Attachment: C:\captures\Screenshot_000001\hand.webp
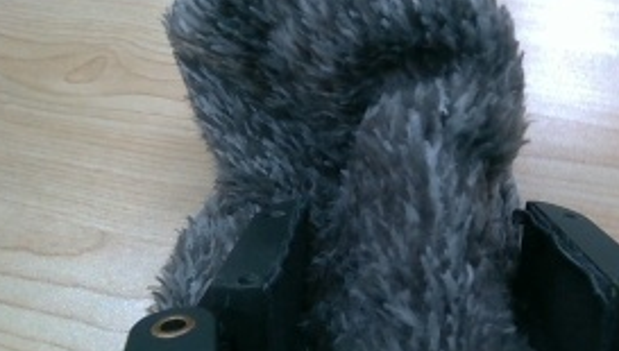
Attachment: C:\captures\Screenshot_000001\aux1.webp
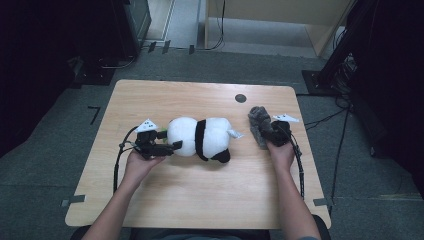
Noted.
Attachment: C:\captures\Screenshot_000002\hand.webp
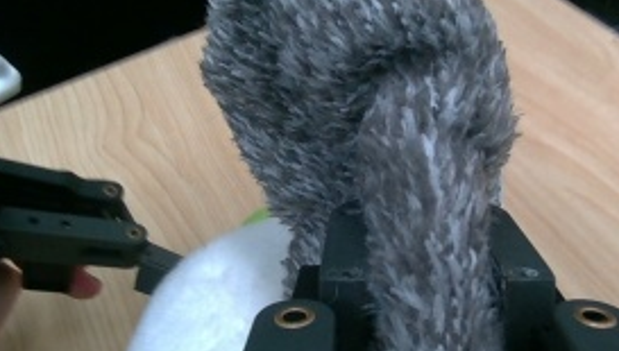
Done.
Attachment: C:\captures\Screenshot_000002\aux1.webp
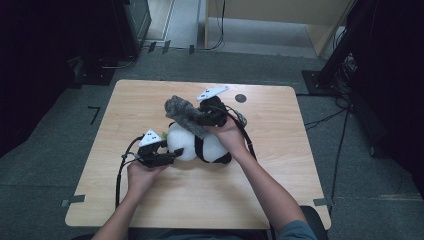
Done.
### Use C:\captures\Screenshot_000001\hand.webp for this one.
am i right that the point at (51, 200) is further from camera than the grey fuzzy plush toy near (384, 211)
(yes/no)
Yes

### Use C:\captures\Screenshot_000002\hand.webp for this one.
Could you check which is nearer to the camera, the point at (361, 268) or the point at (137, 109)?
Between the point at (361, 268) and the point at (137, 109), the one that comes first in depth is the point at (361, 268).

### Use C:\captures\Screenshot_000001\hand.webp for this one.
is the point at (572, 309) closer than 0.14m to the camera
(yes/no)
Yes

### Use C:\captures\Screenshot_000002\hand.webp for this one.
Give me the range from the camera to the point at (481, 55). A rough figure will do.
Along the camera's viewing axis, the point at (481, 55) is 0.08m out.

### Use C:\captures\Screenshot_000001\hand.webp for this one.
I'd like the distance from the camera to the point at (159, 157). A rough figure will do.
The point at (159, 157) appears at a camera distance of 0.15m.

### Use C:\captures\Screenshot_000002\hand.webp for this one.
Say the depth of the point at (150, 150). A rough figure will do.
The distance from the camera to the point at (150, 150) comes out to 0.36m.

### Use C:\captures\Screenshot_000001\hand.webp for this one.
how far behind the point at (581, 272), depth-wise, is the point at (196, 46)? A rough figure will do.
The depth gap between the point at (581, 272) and the farther point at (196, 46) is 0.04m.

